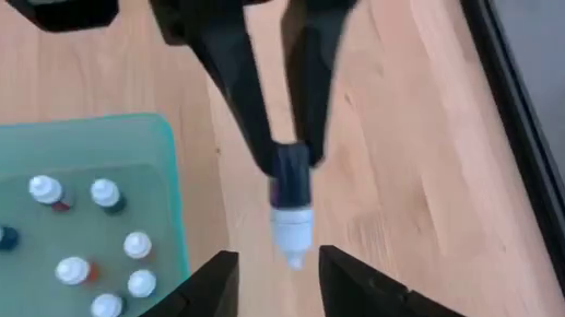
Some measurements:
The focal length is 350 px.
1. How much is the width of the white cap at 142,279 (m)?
approximately 0.018m
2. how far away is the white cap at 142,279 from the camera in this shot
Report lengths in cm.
approximately 23.5cm
